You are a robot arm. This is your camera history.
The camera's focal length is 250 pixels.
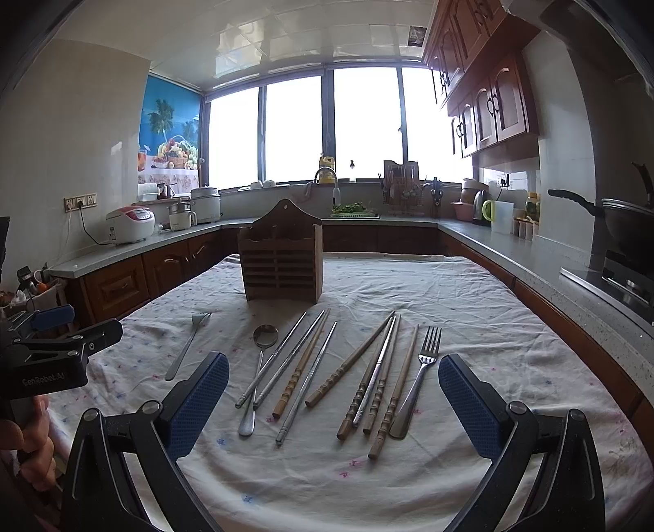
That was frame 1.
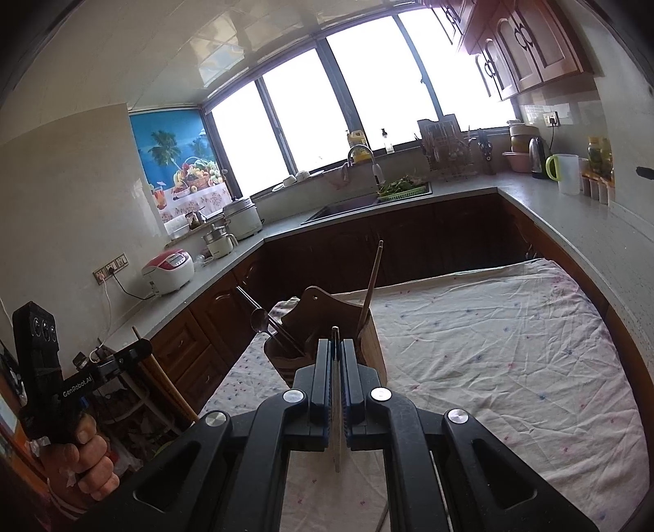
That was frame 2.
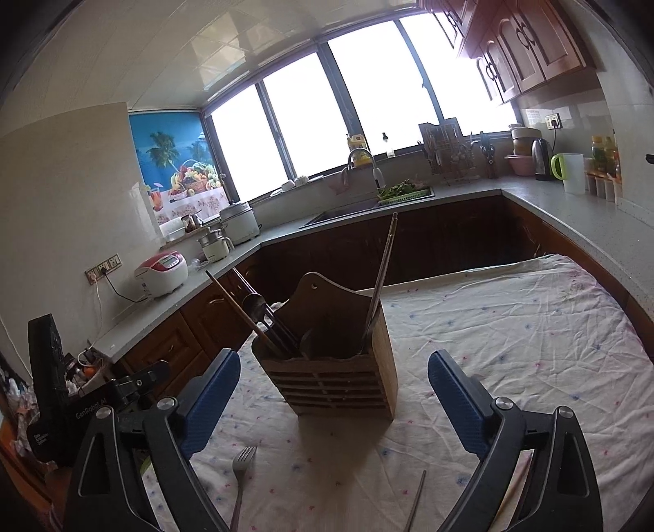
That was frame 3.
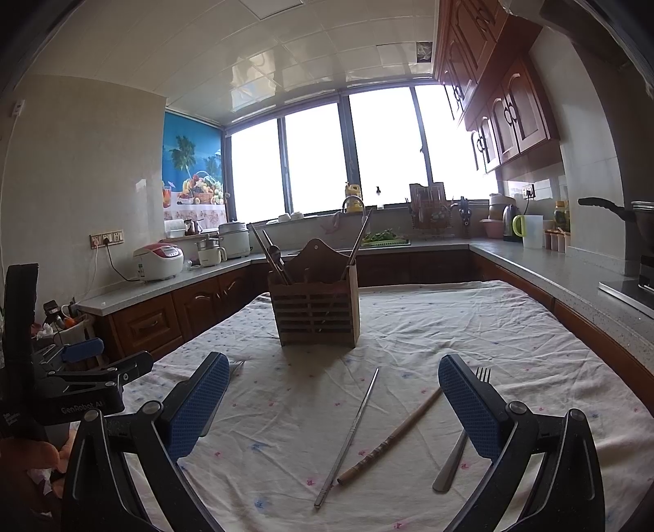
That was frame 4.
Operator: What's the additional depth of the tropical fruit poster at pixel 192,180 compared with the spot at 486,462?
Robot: The tropical fruit poster at pixel 192,180 is more remote from the camera than the spot at 486,462 by 178.0 centimeters.
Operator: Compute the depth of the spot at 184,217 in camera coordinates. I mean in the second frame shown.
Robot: From the lens, the spot at 184,217 is about 166.6 centimeters away.
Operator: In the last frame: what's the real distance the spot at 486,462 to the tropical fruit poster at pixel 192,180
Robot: Measured in 3D, the distance from the spot at 486,462 to the tropical fruit poster at pixel 192,180 is 251.9 centimeters.
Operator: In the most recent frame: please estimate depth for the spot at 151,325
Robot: The spot at 151,325 lies at roughly 91.6 centimeters from the camera.
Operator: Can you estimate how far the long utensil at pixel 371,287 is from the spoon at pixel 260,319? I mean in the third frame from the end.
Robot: The spoon at pixel 260,319 and the long utensil at pixel 371,287 are 16.7 centimeters apart.
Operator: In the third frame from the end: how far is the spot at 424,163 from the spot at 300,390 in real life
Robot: The segment joining the spot at 300,390 and the spot at 424,163 has a length of 174.2 centimeters.
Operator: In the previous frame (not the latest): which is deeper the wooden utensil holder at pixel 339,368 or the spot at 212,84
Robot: Between the wooden utensil holder at pixel 339,368 and the spot at 212,84, the greater distance from the camera belongs to the spot at 212,84.
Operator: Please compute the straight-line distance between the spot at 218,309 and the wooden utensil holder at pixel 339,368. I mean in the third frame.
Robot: The spot at 218,309 and the wooden utensil holder at pixel 339,368 sit about 111.3 centimeters from each other.
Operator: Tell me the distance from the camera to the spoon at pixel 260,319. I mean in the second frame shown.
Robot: The estimated depth of the spoon at pixel 260,319 from the camera is 35.0 centimeters.
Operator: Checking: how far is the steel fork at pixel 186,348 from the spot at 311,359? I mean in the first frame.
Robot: Measured in 3D, the distance from the steel fork at pixel 186,348 to the spot at 311,359 is 17.7 centimeters.
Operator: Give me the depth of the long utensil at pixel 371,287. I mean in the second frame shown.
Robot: The long utensil at pixel 371,287 appears at a camera distance of 30.1 centimeters.
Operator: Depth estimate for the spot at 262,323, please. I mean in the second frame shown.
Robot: In camera coordinates, the spot at 262,323 has a depth of 35.2 centimeters.
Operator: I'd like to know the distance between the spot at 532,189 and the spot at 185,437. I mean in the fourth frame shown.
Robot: The estimated distance from the spot at 185,437 to the spot at 532,189 is 188.1 centimeters.
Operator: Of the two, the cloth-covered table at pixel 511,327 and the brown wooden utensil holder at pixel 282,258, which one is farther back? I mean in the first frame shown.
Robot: Out of the cloth-covered table at pixel 511,327 and the brown wooden utensil holder at pixel 282,258, the one further from the camera is the brown wooden utensil holder.
